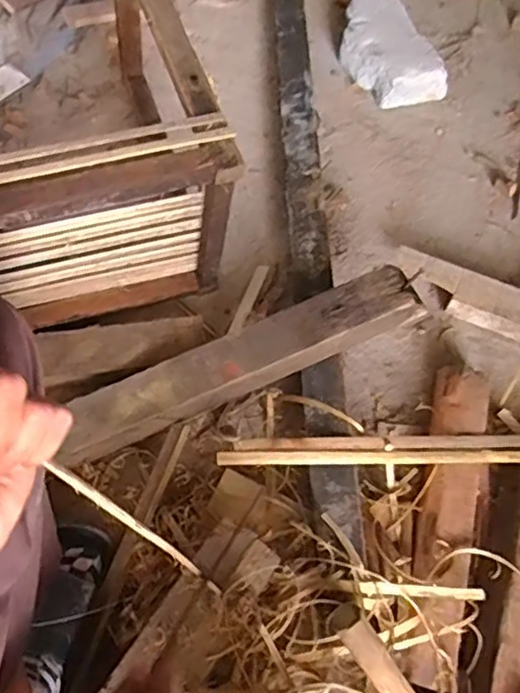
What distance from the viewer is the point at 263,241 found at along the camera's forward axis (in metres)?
0.93

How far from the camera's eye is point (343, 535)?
65.6cm

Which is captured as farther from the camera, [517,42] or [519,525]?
[517,42]

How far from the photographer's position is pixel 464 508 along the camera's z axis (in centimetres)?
73.5

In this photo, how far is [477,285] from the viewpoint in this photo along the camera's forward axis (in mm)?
870

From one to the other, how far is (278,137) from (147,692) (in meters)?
0.80

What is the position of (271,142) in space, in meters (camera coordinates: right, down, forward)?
(0.018, -0.324, 1.002)

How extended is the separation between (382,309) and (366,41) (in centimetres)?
52.7

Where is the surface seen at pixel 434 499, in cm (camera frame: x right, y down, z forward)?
(20.2, 17.8, 74.1)

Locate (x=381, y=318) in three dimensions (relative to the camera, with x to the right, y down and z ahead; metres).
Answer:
(0.144, -0.033, 0.755)

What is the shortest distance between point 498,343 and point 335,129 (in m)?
0.43

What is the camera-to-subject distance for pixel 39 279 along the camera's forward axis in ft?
2.48

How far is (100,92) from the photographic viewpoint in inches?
40.90

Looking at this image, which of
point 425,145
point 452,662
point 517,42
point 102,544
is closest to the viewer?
point 452,662

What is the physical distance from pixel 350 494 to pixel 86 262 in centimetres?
41.4

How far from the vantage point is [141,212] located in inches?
27.50

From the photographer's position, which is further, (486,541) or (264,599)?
(486,541)

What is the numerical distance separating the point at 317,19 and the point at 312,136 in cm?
29.2

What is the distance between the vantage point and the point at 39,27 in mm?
1067

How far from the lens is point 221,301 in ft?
2.89

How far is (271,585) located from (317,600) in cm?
4.9

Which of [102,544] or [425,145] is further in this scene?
[425,145]

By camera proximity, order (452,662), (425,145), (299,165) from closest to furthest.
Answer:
1. (452,662)
2. (299,165)
3. (425,145)
